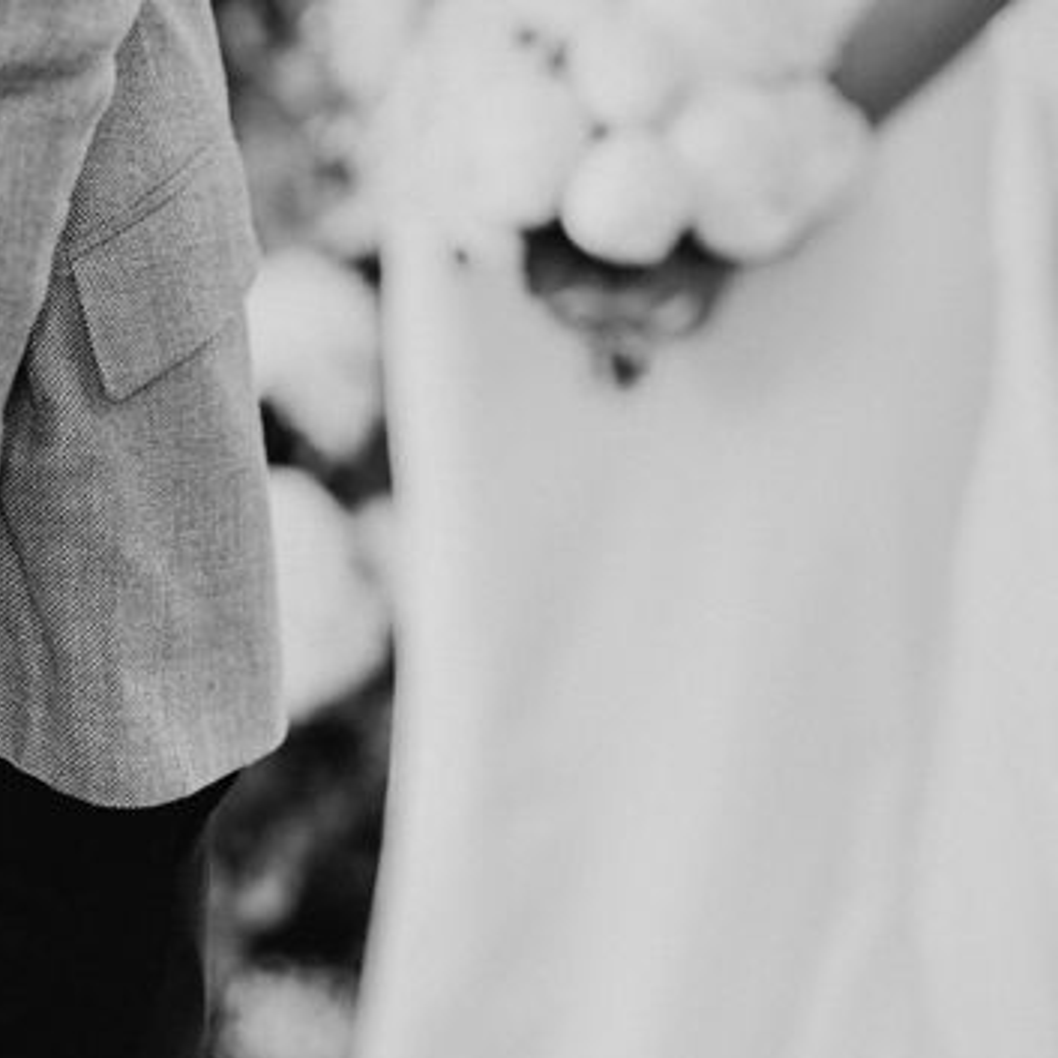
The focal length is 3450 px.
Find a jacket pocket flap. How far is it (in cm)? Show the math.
Location: (169, 277)
Edge pixels: (100, 382), (238, 169)
Size in the image = √((238 - 100)² + (382 - 169)²) = 254 px
Actual size ≈ 9.8 cm
Depth = focal length · actual size / size in the image = 3450 · 9.8 / 254 = 133.1 cm
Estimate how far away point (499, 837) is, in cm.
196.2
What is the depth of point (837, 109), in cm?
166.3
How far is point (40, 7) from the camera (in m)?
1.221
